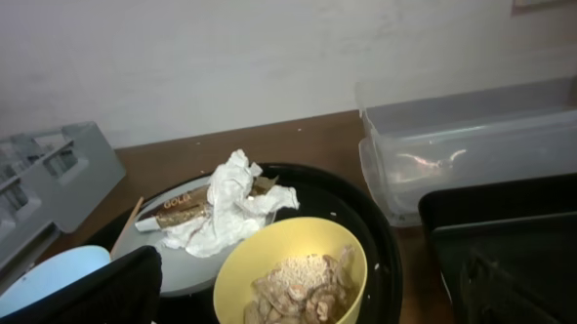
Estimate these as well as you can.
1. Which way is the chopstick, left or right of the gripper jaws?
left
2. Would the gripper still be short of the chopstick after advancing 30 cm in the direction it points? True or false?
false
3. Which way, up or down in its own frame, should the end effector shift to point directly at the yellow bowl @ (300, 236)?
down
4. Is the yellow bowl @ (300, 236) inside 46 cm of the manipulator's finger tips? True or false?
true
